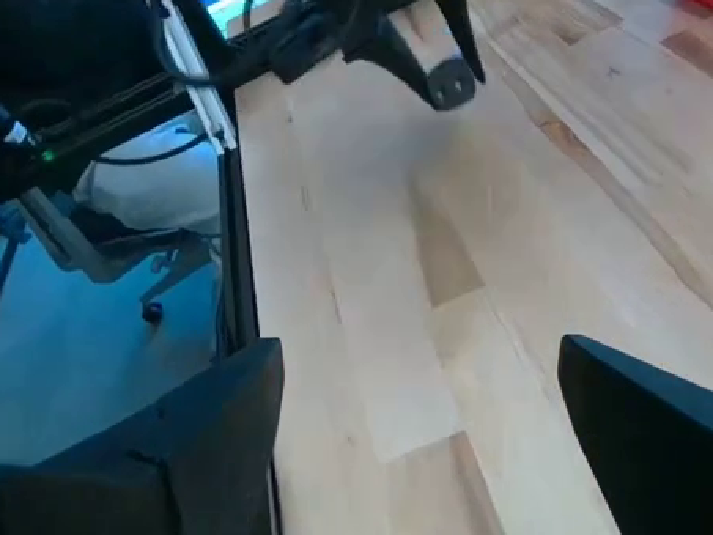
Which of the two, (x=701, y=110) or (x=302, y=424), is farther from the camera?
(x=701, y=110)

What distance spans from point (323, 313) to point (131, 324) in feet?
4.96

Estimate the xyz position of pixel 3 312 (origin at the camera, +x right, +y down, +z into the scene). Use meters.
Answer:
(-1.370, 0.175, 2.048)

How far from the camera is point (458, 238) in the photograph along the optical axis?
300 mm

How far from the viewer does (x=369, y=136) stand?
39.6 cm

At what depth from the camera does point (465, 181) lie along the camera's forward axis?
327 mm

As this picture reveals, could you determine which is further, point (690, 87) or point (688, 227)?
point (690, 87)

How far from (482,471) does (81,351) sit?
174.4 centimetres

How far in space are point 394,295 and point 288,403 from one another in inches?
3.28

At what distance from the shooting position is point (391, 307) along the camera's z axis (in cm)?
28.9

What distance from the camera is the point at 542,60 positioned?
373 millimetres

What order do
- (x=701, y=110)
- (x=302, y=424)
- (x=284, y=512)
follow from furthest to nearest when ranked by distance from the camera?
1. (x=701, y=110)
2. (x=302, y=424)
3. (x=284, y=512)

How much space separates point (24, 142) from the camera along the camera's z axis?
1.776 ft

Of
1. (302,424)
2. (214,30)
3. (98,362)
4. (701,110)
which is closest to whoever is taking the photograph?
(302,424)

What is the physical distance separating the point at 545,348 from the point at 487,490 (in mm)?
71

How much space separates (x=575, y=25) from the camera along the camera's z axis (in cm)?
38.4

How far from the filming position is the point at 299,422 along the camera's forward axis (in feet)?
0.87

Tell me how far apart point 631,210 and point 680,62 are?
0.13 m

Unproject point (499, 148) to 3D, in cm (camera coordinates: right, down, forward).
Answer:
(9.5, -7.9, 33.3)

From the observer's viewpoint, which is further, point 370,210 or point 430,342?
point 370,210

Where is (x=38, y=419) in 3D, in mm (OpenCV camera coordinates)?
(-950, 455, 1568)

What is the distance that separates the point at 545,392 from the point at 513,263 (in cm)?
7.6

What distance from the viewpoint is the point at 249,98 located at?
512 millimetres
